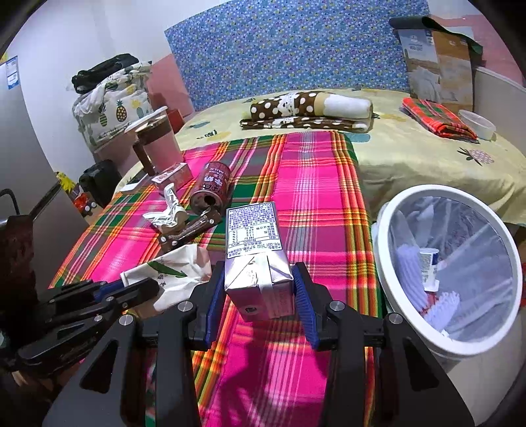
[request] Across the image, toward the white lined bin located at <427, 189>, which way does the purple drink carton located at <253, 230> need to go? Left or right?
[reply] right
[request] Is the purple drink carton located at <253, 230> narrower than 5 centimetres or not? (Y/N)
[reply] Y
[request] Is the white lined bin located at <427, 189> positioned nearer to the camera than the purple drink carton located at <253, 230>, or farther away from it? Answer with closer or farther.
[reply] farther
